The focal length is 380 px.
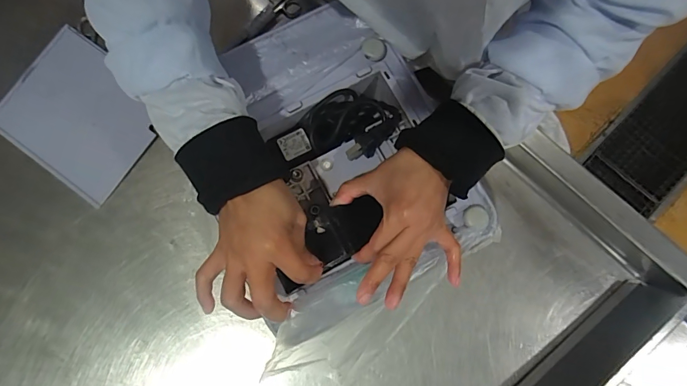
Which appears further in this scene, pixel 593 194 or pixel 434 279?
pixel 593 194

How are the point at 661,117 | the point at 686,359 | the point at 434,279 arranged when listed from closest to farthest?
the point at 434,279 → the point at 686,359 → the point at 661,117

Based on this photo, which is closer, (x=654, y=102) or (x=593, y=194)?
(x=593, y=194)

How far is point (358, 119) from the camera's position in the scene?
40.8 cm

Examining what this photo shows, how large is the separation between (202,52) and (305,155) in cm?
13.8

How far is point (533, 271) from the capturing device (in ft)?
1.563

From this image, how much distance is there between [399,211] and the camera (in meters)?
0.314

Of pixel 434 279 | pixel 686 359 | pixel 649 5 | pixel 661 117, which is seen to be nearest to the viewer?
pixel 649 5

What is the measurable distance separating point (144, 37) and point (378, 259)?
0.829 feet

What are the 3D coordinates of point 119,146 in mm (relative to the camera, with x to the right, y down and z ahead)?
(-295, -61, 506)

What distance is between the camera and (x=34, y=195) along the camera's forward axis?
1.690 ft

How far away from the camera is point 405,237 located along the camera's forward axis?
1.050 ft

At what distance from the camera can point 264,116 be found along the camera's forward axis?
1.291 ft

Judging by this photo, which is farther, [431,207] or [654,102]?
[654,102]

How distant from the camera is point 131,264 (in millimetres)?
485

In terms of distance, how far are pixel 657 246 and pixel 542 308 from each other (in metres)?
0.145

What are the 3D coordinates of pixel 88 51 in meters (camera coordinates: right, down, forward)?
(-0.348, -0.194, 0.525)

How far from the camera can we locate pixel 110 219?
0.495 meters

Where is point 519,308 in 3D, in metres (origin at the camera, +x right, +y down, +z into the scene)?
(0.215, 0.141, 0.469)

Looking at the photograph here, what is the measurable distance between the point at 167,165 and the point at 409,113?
32.0 centimetres

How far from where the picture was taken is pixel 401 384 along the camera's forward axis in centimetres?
46.0

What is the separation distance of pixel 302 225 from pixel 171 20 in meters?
0.192

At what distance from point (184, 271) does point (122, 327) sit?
0.100 metres
